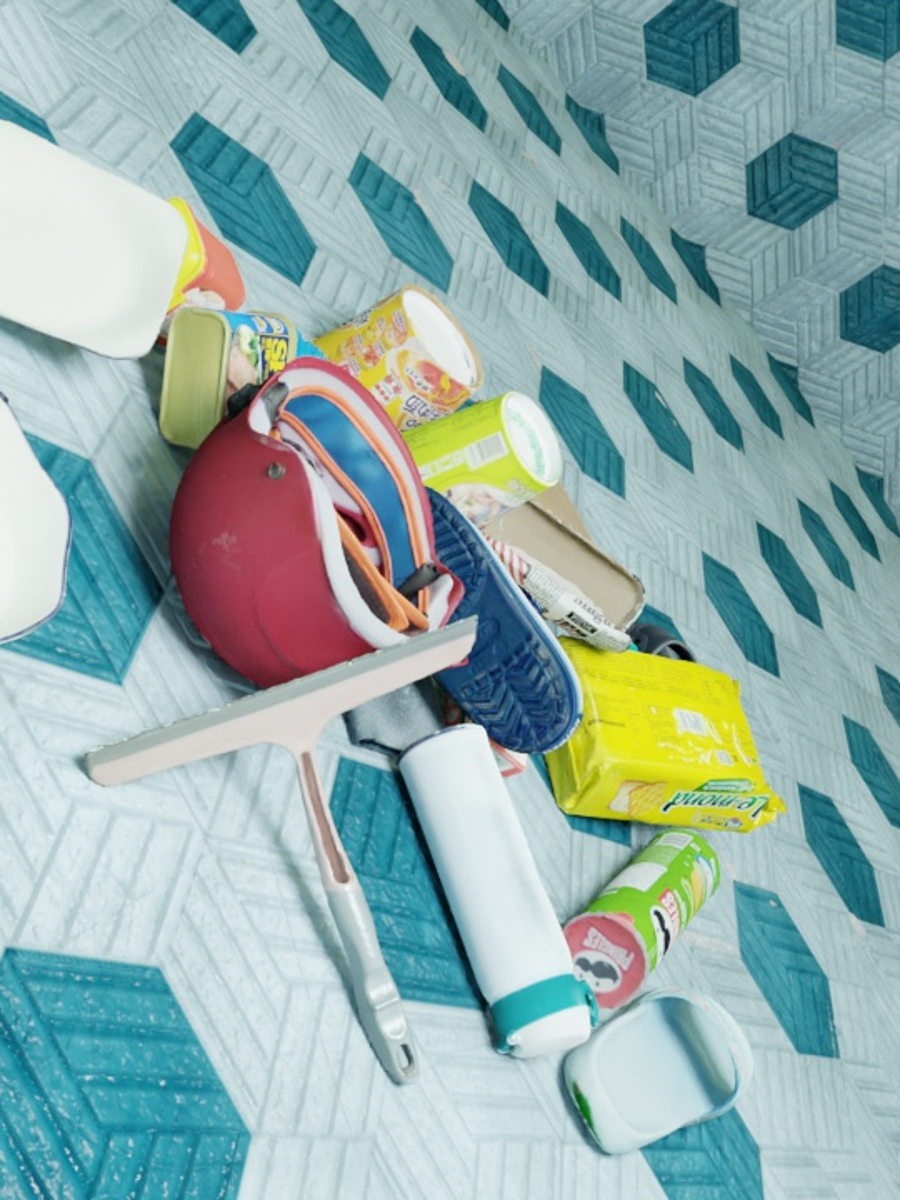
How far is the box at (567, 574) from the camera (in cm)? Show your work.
Edge pixels: (514, 508), (627, 644)
Real span across the line of sight ≈ 14.8 cm
Span in the image = sqrt((627 - 514)^2 + (644 - 508)^2) = 177 px
Focal length ≈ 1530 px
Depth = focal length * real span / span in the image = 1530 * 14.8 / 177 = 127.9 cm
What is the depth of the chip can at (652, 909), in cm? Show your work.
Edge pixels: (581, 978), (712, 848)
Real span across the line of sight ≈ 14.6 cm
Span in the image = sqrt((712 - 581)^2 + (978 - 848)^2) = 185 px
Depth = focal length * real span / span in the image = 1530 * 14.6 / 185 = 120.7 cm
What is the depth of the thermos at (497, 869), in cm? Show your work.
Edge pixels: (445, 729), (558, 1054)
Real span across the line of sight ≈ 23.3 cm
Span in the image = sqrt((558 - 445)^2 + (1054 - 729)^2) = 344 px
Depth = focal length * real span / span in the image = 1530 * 23.3 / 344 = 103.6 cm
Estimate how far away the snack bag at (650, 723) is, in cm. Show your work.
Edge pixels: (544, 756), (758, 756)
Real span across the line of sight ≈ 18.7 cm
Span in the image = 758 - 544 = 214 px
Depth = focal length * real span / span in the image = 1530 * 18.7 / 214 = 133.7 cm
